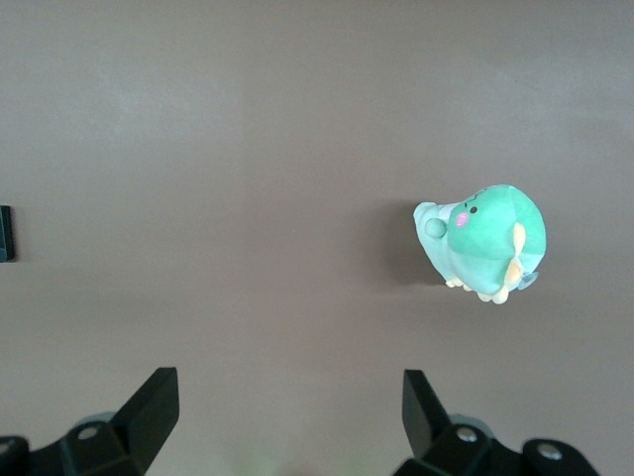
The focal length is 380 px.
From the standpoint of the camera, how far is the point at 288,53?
52.7cm

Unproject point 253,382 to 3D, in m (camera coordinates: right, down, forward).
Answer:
(-0.109, 0.234, 0.626)

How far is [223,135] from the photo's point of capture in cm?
54.7

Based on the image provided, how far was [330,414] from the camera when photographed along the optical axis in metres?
0.641

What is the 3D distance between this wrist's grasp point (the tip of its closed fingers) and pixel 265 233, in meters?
0.425

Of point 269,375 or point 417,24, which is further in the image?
point 269,375

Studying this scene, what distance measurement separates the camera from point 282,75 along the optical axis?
1.748 ft

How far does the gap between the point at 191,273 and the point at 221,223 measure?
91 millimetres

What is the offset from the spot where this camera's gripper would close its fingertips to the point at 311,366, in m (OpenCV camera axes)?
(-0.002, 0.146, 0.459)

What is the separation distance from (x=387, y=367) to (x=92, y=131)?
1.881 ft

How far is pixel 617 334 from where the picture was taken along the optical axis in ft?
2.039

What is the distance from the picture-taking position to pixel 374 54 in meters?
0.530

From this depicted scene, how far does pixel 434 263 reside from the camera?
1.810 ft

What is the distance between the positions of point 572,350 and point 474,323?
175 millimetres

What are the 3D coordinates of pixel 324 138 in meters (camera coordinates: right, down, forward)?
(0.007, -0.145, 0.551)

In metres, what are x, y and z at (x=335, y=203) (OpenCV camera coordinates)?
(0.023, -0.053, 0.570)

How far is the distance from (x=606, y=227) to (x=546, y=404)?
1.014 ft

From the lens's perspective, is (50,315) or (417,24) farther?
(50,315)

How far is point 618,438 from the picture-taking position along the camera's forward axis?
0.659 m

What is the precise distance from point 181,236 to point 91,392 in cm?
30.9

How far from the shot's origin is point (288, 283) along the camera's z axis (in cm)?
59.4

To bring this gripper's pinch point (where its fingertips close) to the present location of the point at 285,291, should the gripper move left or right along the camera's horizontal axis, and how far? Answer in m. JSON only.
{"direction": "left", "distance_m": 0.042}

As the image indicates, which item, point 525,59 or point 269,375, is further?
point 269,375

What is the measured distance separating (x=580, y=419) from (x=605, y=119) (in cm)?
49.5

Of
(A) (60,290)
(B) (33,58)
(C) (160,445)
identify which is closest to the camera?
(C) (160,445)

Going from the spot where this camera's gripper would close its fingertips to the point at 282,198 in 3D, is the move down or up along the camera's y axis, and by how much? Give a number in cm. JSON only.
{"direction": "up", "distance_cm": 12.0}

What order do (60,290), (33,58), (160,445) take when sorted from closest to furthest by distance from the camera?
1. (160,445)
2. (33,58)
3. (60,290)
